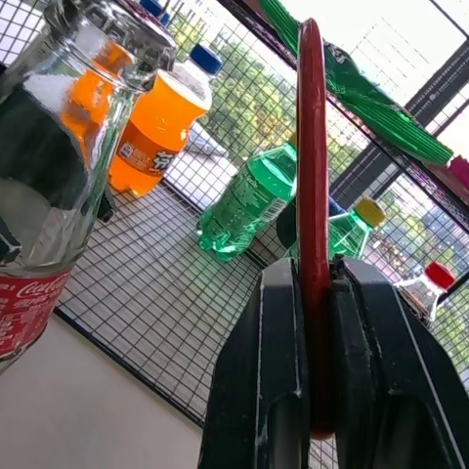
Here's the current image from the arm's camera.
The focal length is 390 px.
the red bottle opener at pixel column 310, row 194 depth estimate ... 0.082 meters.
